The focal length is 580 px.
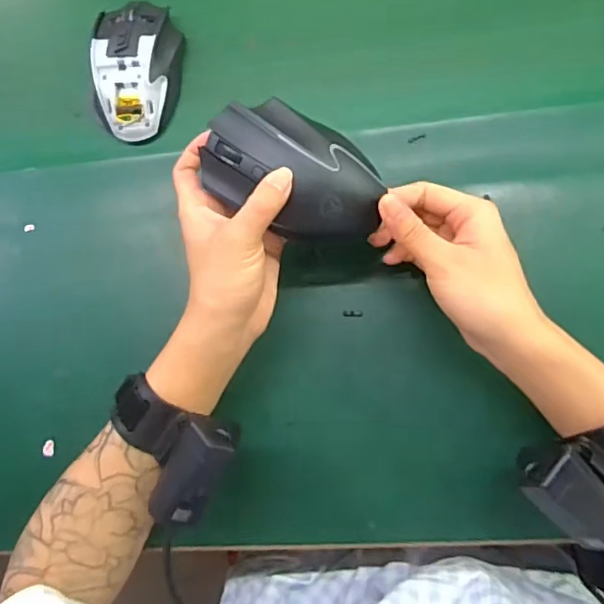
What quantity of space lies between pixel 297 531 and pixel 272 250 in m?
0.196

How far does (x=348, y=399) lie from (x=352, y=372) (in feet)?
0.064

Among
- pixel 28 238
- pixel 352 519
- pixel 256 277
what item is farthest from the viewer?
pixel 28 238

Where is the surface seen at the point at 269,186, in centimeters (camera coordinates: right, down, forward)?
(-1.9, -6.6, 32.8)

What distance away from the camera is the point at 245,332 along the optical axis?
1.183ft

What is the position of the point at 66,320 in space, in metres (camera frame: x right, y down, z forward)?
(-0.189, 0.015, 0.454)

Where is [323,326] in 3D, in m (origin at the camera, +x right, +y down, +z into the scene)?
(0.015, 0.018, 0.431)

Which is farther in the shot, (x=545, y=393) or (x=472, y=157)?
(x=472, y=157)

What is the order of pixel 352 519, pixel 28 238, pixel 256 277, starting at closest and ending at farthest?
pixel 256 277 → pixel 352 519 → pixel 28 238

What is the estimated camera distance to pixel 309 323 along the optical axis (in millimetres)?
431

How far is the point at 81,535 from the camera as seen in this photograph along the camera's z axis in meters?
0.372

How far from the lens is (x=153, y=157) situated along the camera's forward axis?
49.7 cm

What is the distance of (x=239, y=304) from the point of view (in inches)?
13.64

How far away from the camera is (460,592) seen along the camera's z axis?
38.1 centimetres

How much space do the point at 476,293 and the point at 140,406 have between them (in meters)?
0.211

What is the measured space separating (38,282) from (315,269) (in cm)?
22.7

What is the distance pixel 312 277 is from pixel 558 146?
0.201 meters

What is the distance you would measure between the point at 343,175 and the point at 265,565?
394mm

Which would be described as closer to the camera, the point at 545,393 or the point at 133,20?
the point at 545,393

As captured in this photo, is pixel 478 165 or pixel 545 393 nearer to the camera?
pixel 545 393

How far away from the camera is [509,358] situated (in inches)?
13.78

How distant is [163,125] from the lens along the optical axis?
1.491ft

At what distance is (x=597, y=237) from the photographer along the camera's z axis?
41.7 cm
